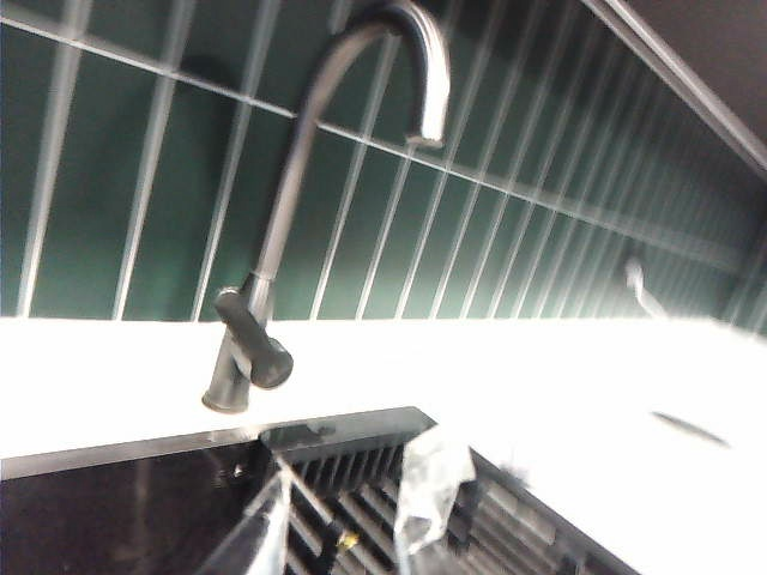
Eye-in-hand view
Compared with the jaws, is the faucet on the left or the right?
left
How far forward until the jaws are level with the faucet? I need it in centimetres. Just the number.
31.2
